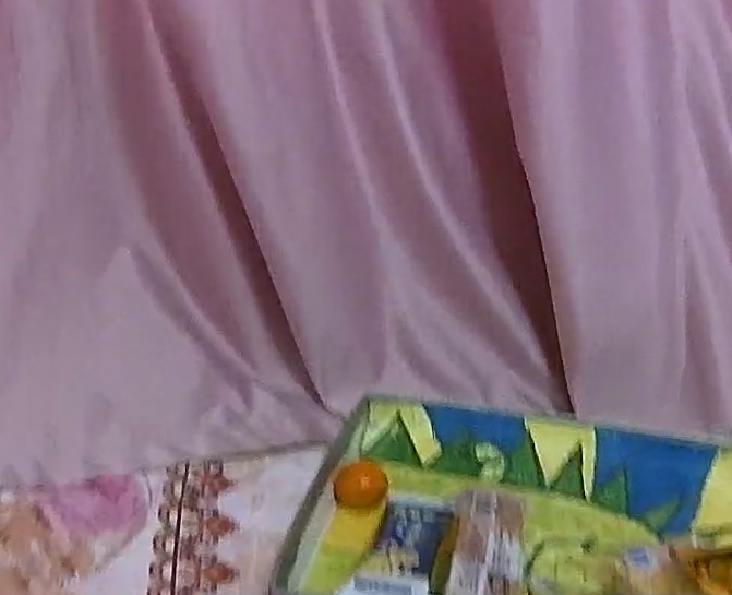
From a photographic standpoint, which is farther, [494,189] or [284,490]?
[494,189]

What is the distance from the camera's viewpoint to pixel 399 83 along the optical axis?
2.099 ft

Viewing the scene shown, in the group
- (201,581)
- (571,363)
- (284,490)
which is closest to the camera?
(201,581)

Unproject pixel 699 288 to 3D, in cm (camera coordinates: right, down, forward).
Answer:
(29.1, -1.5, 66.9)

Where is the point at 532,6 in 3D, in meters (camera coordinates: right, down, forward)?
(0.125, -0.228, 0.589)

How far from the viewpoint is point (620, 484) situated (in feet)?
1.832

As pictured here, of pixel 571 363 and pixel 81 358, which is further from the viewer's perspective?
pixel 571 363

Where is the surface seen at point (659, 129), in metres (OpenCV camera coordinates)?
(0.246, -0.150, 0.649)

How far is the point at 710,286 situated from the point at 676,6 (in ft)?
0.830

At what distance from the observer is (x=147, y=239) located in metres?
0.664

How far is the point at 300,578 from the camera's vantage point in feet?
1.405

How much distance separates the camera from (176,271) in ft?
2.193

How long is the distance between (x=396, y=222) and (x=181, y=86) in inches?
8.14

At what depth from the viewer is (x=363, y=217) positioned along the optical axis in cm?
65.7

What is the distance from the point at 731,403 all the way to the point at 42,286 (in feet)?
1.940

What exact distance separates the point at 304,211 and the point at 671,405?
1.165 ft

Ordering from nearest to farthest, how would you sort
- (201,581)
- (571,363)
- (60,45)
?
1. (201,581)
2. (60,45)
3. (571,363)

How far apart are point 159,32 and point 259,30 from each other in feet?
0.241

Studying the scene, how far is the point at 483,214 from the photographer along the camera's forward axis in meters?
0.683

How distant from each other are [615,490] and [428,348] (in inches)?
8.26

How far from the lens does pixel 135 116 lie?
0.620 m

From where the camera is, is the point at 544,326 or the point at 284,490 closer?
the point at 284,490

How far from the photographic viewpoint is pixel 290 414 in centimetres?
64.0
